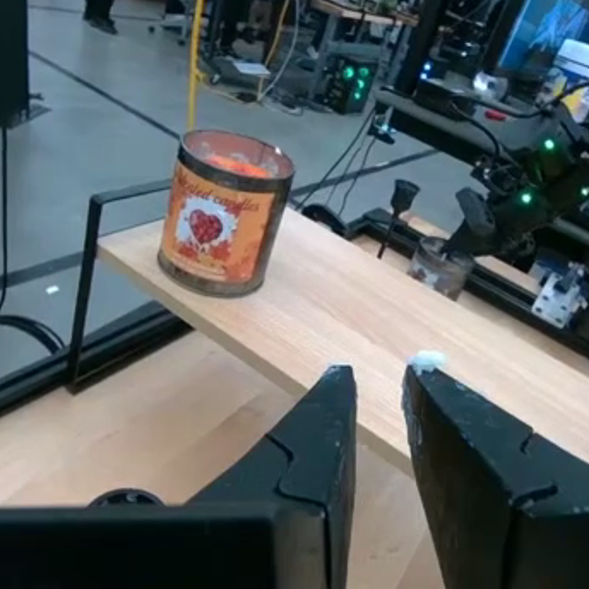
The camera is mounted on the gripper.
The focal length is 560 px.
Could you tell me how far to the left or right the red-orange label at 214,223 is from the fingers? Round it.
Roughly 8 centimeters left.

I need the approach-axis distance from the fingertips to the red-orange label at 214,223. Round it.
Close to 24 centimeters.

